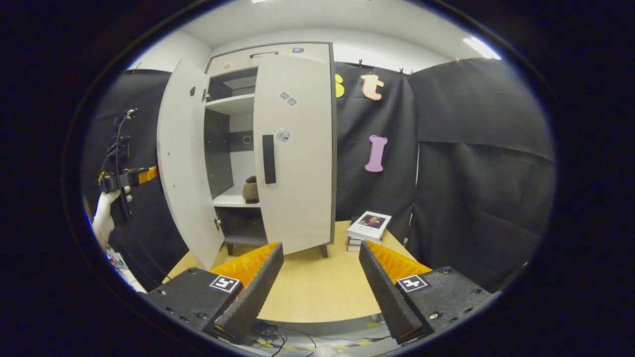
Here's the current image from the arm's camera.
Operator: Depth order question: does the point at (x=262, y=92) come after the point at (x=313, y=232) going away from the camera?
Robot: Nope.
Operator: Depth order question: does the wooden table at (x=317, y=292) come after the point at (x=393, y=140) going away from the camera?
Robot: Nope.
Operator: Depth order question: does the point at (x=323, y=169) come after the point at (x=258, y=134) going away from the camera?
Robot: Yep.
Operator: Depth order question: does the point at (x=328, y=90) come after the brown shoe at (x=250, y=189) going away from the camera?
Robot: Nope.
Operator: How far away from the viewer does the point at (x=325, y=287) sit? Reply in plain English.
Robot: Looking through the camera, the point at (x=325, y=287) is about 0.476 meters away.
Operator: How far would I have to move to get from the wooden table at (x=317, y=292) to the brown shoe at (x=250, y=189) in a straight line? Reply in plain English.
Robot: Between the wooden table at (x=317, y=292) and the brown shoe at (x=250, y=189), the distance is 0.503 meters.
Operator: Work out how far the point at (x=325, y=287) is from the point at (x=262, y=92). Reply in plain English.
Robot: From the point at (x=325, y=287) to the point at (x=262, y=92) it is 0.779 meters.
